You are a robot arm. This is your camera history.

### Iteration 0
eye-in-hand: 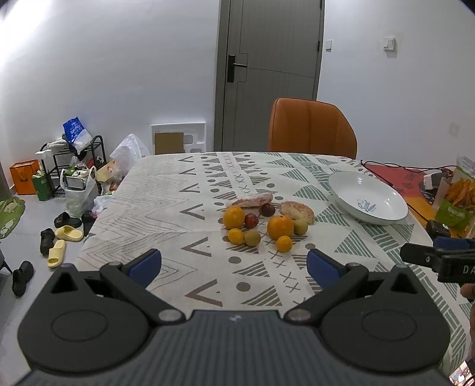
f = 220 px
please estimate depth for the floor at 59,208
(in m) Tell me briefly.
1.460 m from the camera.
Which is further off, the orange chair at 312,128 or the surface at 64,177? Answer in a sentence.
The surface at 64,177 is the farther one.
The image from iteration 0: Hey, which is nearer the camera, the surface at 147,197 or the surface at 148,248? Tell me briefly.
The surface at 148,248, it seems.
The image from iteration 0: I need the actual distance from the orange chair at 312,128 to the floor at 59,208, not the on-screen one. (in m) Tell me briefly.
Roughly 1.980 m.

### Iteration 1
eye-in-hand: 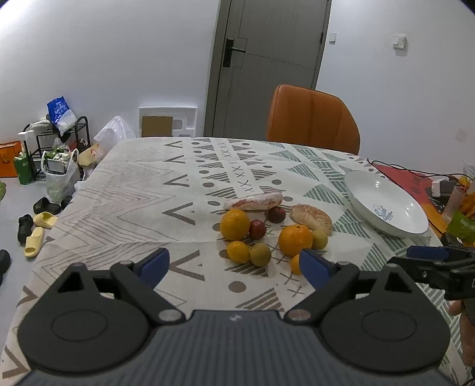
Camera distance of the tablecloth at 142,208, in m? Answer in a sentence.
It's 0.287 m away.
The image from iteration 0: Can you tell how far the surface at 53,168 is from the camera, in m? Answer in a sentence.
I'd estimate 1.561 m.
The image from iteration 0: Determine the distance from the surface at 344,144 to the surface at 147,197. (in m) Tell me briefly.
0.900 m

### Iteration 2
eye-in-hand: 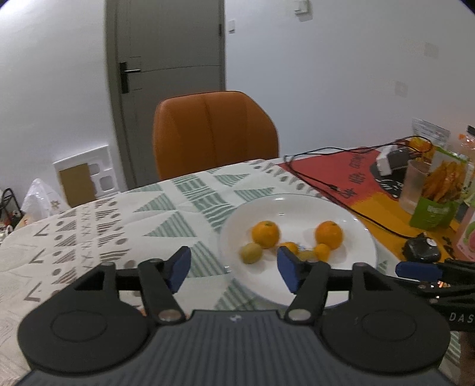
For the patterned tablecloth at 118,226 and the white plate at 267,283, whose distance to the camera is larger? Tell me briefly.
Looks like the patterned tablecloth.
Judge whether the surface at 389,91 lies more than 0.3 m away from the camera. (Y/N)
Y.
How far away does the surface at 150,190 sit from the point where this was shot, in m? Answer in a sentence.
I'd estimate 0.438 m.
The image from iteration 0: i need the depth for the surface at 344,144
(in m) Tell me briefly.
Maybe 0.931 m.
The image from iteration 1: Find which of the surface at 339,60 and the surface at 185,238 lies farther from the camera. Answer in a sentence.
The surface at 339,60 is further.

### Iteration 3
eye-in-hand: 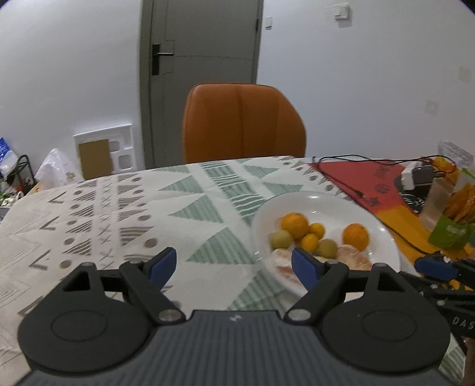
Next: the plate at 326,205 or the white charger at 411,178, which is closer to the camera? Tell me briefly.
Closer: the plate
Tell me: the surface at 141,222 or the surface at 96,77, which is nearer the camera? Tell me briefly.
The surface at 141,222.

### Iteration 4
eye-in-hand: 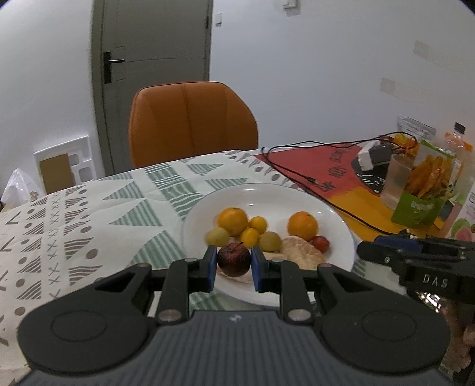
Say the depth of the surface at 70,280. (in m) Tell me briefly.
Maybe 0.195 m.
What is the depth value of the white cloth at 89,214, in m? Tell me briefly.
0.298 m or so.
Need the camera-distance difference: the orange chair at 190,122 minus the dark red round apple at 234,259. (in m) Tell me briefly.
About 0.604 m further away.
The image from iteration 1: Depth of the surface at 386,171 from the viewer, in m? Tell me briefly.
Maybe 0.599 m.

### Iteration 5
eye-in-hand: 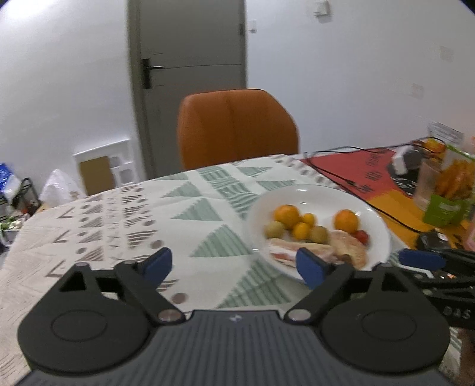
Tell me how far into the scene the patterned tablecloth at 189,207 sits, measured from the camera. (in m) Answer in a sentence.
The camera is 0.370 m from the patterned tablecloth at 189,207.
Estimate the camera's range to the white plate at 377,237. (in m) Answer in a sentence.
The camera is 0.259 m from the white plate at 377,237.
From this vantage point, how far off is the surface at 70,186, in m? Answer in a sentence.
The camera is 1.245 m from the surface at 70,186.
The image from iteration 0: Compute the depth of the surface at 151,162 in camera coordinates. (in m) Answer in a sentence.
The surface at 151,162 sits about 0.569 m away.
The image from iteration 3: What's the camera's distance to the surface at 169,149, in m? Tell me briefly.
1.614 m or so.
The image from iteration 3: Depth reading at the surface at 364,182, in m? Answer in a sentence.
The surface at 364,182 sits about 0.482 m away.
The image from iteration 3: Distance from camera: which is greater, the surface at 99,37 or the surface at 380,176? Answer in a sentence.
The more distant is the surface at 99,37.
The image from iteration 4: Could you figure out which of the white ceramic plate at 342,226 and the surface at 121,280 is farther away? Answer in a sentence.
That's the white ceramic plate at 342,226.
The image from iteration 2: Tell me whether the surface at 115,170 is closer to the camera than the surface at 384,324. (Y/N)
N.
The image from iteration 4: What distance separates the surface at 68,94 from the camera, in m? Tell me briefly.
Depth: 1.038 m.
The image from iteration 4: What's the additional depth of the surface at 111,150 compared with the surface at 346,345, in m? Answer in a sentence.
The surface at 111,150 sits 1.367 m further back.
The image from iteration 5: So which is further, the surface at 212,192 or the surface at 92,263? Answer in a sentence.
It would be the surface at 212,192.
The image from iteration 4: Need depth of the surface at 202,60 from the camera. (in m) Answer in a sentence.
It's 1.439 m away.
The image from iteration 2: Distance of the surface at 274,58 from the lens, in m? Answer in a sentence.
It's 1.046 m away.
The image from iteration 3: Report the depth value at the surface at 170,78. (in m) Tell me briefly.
Estimated at 1.337 m.
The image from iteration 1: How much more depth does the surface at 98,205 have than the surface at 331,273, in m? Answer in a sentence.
The surface at 98,205 sits 0.179 m further back.
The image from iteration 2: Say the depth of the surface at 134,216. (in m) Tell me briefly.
About 0.357 m from the camera.
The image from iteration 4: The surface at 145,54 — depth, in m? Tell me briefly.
Looks like 1.201 m.
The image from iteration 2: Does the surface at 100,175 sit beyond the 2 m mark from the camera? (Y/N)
N.
